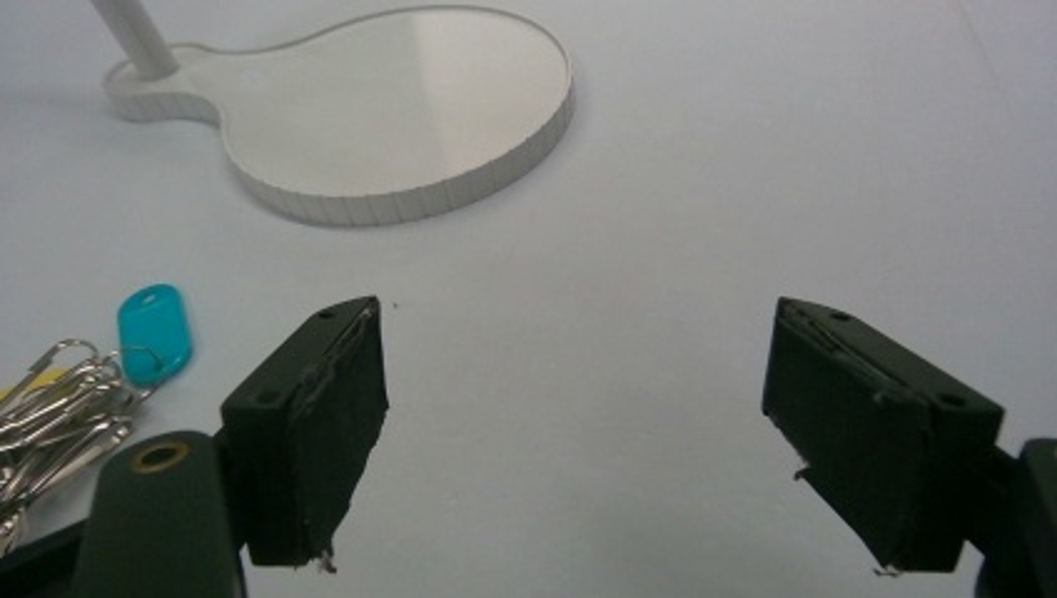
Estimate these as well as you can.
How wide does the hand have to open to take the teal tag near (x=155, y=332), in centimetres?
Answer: 2.4 centimetres
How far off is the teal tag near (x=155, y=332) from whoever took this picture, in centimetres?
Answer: 19.1 centimetres
